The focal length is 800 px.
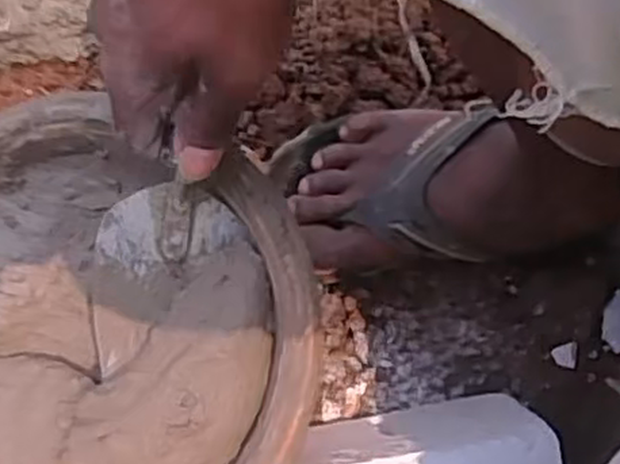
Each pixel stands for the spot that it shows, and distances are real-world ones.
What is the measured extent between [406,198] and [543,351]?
149 mm

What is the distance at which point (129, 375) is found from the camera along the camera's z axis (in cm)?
39.1

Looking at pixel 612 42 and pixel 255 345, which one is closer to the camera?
pixel 612 42

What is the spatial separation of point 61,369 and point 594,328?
35.8 cm

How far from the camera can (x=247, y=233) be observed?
1.339 feet

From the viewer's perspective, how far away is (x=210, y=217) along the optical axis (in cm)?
41.2

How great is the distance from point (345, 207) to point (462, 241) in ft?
0.26

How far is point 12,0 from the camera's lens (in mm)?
700

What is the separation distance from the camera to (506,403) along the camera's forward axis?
538 mm

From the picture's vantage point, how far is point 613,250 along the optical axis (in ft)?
1.99

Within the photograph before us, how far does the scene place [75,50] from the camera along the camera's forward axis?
2.372 ft

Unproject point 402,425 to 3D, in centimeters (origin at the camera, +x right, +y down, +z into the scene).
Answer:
(5.8, 12.4, 52.5)

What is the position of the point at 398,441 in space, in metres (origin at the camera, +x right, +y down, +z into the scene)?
(0.053, 0.129, 0.502)

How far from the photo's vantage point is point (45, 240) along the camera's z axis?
1.506 ft

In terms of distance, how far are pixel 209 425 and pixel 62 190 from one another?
0.553ft

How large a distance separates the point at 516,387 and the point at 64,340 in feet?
1.02

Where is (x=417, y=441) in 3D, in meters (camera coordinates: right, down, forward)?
(0.064, 0.128, 0.500)

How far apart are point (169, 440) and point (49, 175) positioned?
174mm

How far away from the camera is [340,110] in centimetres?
58.5
